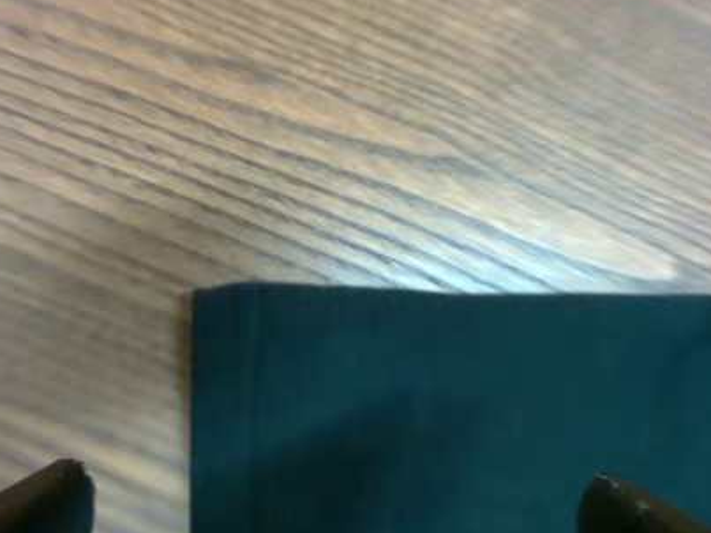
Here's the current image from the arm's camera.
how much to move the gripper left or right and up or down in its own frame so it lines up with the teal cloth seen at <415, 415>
0.023 m to the right, 0.036 m down
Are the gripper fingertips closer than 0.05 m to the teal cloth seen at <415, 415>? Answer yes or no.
No
